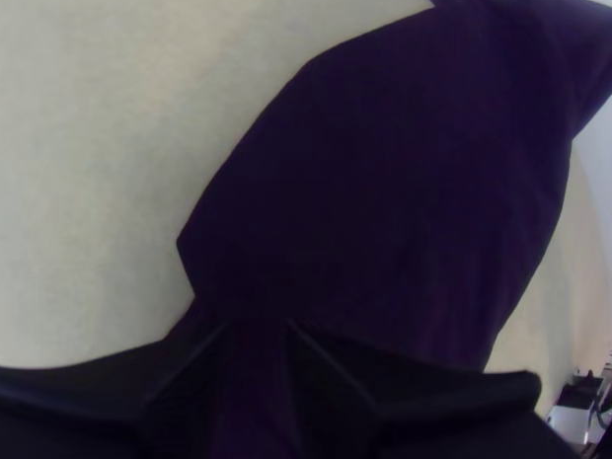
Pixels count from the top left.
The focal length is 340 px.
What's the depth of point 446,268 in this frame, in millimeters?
227
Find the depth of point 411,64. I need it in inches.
9.3
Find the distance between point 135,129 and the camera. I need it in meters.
0.165
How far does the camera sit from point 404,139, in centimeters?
22.2
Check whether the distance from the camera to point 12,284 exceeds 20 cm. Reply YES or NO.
NO
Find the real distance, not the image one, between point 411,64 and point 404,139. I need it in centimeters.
7.0
